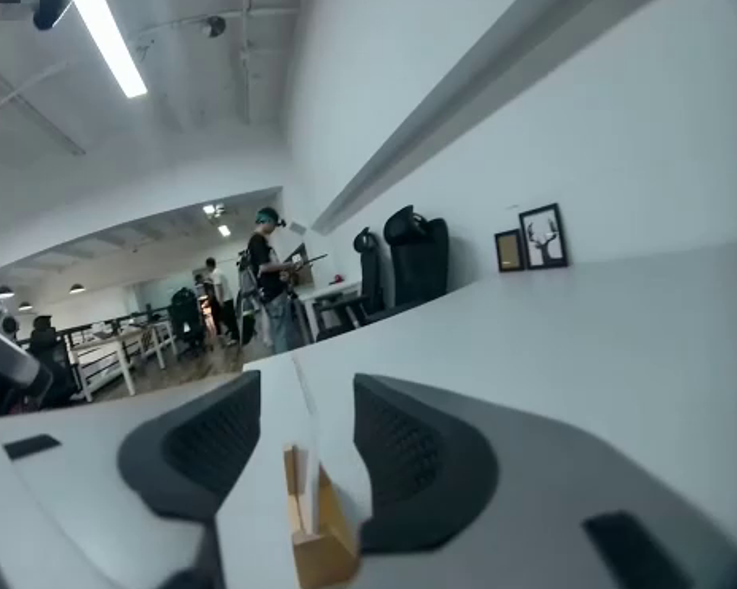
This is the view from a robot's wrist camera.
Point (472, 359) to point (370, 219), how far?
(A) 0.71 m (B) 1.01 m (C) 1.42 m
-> (C) 1.42 m
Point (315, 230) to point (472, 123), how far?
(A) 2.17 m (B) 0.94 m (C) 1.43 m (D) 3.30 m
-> (A) 2.17 m
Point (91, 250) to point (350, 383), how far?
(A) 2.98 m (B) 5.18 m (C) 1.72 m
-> (B) 5.18 m
